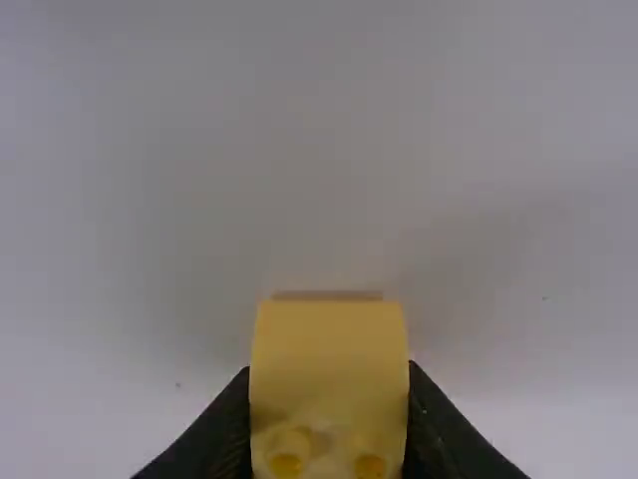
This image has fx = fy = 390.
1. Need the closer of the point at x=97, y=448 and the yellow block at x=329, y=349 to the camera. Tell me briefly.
the yellow block at x=329, y=349
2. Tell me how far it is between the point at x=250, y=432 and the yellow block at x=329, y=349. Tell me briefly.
It's about 0.9 inches.
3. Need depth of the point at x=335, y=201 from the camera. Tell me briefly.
That's 3.2 inches.
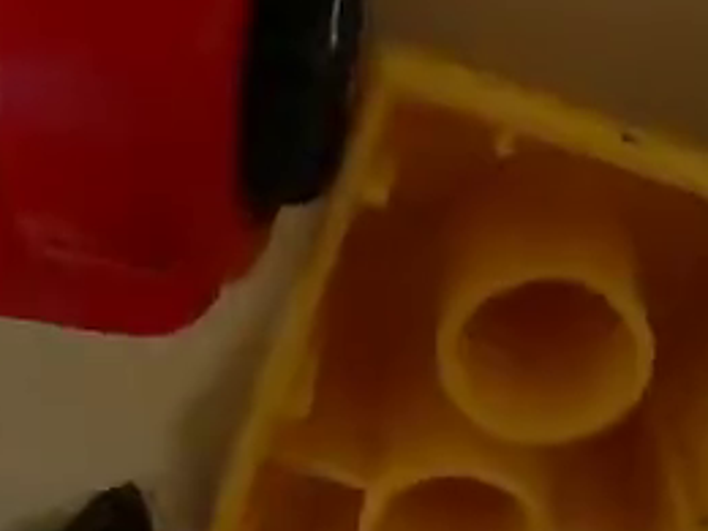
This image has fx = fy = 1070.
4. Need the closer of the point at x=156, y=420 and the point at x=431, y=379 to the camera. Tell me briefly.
the point at x=431, y=379
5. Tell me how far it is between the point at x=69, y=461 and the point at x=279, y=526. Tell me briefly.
It's about 1.2 inches.
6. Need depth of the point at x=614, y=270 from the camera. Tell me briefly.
That's 2.7 inches.
